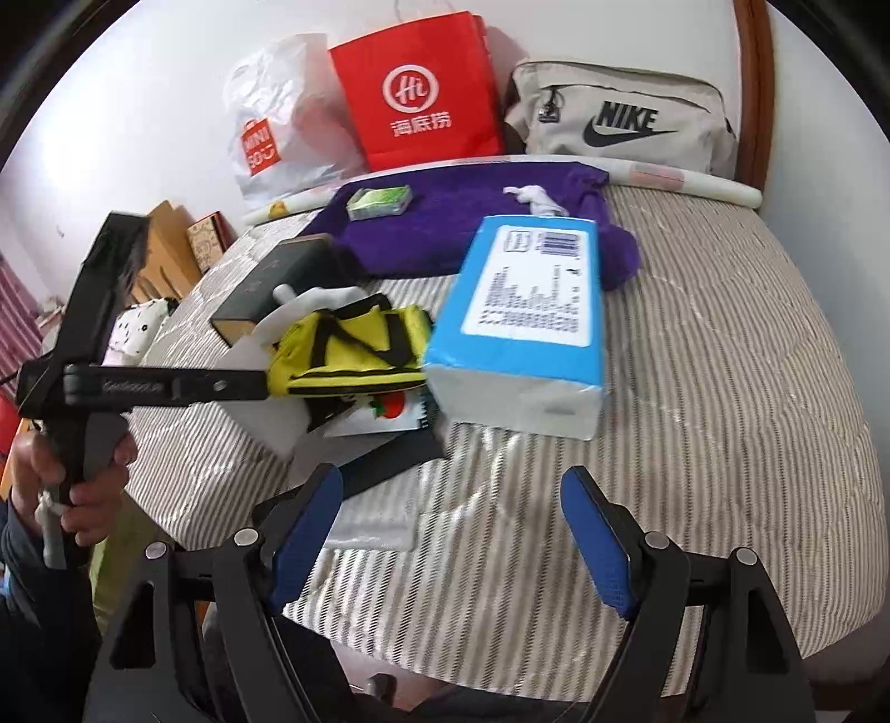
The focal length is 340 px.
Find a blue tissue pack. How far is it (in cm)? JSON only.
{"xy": [514, 352], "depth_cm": 15.5}
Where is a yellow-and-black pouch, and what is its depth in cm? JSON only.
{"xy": [366, 347], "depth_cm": 20.5}
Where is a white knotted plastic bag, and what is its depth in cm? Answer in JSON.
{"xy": [285, 106], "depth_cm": 37.1}
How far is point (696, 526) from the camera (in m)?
0.139
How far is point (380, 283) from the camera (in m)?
0.318
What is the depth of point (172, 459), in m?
0.234
